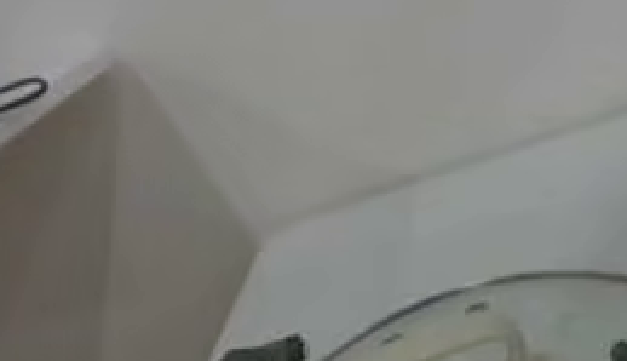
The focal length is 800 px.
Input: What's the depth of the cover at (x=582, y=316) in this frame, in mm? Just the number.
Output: 430
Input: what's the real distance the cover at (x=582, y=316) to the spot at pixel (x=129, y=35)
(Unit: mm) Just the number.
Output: 450
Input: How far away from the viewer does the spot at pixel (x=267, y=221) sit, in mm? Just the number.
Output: 751
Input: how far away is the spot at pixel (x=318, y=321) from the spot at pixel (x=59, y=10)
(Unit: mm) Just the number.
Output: 352
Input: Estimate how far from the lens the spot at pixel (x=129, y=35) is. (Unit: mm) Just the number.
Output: 698
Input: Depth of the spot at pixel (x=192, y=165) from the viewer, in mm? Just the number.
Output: 741
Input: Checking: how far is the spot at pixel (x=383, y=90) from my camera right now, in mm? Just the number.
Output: 676
